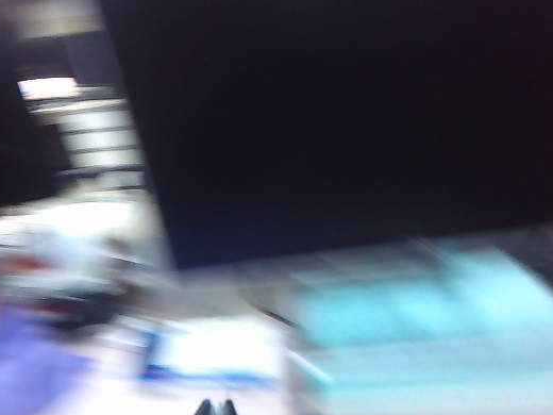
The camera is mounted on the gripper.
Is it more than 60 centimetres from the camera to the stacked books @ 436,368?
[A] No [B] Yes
A

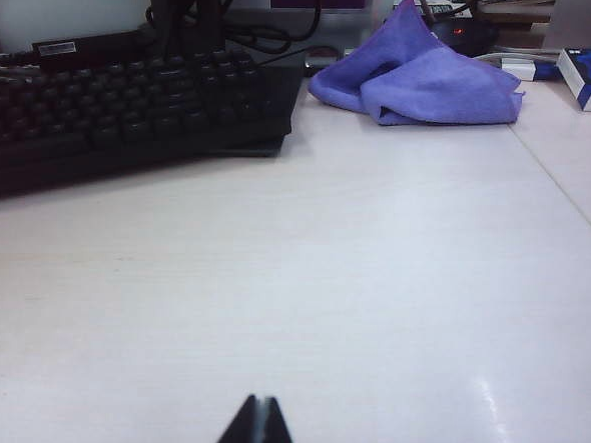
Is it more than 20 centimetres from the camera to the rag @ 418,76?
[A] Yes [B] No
A

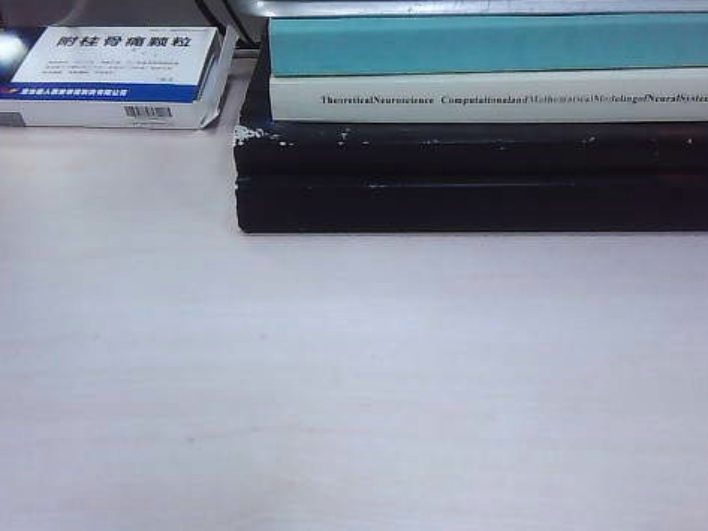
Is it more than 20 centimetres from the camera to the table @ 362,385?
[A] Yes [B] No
A

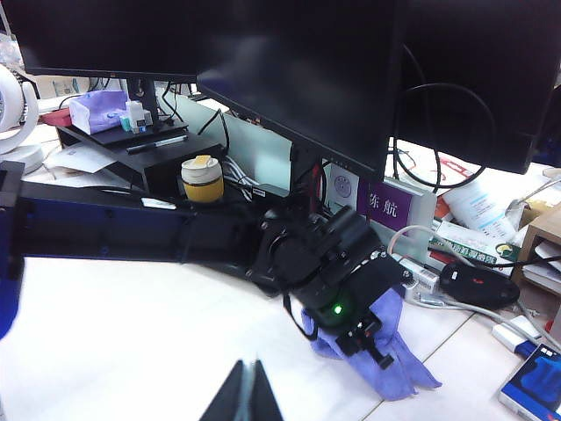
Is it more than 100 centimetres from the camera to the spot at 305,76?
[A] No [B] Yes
A

